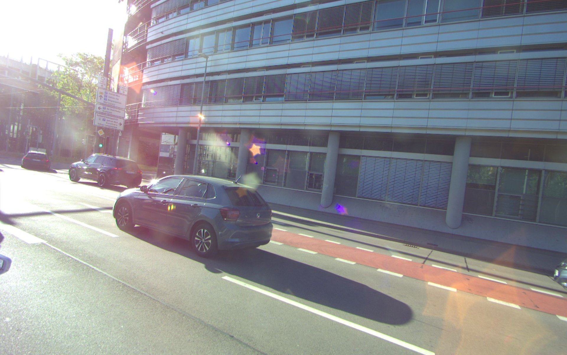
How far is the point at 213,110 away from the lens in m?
19.1

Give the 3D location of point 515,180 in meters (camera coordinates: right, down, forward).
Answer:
(10.07, -0.20, 12.73)

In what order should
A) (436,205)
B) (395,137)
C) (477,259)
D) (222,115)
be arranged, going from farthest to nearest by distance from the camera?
(222,115), (395,137), (436,205), (477,259)

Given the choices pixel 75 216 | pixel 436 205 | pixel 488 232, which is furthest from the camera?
pixel 436 205

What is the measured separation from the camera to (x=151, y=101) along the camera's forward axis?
23267 millimetres

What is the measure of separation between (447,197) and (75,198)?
50.8ft

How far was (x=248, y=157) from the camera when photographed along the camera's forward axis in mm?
19192

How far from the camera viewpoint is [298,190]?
17.0 meters

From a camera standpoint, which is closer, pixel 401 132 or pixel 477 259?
pixel 477 259

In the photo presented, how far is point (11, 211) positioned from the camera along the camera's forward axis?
713 cm

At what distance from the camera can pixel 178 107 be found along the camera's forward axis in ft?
68.9

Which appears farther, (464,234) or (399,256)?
(464,234)

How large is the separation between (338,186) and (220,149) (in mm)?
9295

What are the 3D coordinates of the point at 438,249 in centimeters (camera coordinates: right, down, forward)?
(547, 219, 1035)

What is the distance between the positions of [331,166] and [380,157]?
2.51 m

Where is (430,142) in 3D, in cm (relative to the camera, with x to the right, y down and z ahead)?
(706, -201, 1410)

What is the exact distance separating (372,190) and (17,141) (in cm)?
7226

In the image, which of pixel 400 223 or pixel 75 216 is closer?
pixel 75 216

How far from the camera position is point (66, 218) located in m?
7.23

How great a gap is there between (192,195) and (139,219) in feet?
4.32

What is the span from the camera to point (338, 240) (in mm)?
9733

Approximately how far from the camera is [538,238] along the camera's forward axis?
458 inches

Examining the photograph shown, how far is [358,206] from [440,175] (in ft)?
13.2
